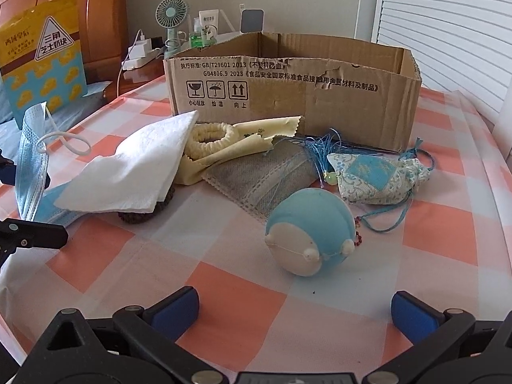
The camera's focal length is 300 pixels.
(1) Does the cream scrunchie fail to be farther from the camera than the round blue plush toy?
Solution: no
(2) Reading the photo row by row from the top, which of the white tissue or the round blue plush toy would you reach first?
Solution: the white tissue
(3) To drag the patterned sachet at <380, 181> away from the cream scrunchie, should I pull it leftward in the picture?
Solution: no
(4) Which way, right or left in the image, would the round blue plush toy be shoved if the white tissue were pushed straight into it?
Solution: right
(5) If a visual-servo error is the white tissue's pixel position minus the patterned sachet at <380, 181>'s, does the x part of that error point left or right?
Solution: left
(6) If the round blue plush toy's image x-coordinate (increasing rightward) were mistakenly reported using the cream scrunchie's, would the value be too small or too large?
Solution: too small
